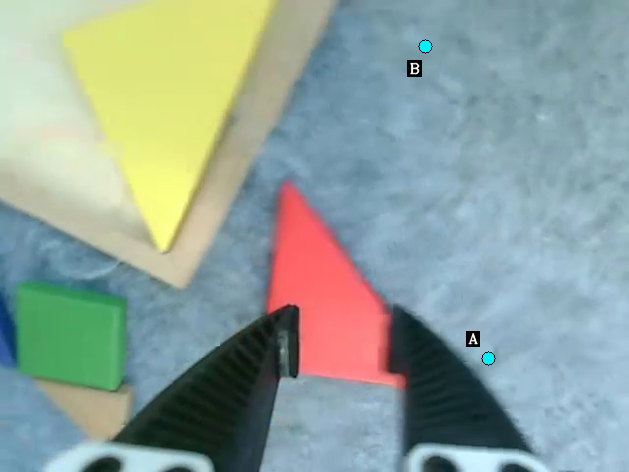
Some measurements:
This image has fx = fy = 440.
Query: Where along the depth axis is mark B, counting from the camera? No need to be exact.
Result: 13 cm
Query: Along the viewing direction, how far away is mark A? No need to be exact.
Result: 17 cm
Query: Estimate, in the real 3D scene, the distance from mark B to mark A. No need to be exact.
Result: 11 cm
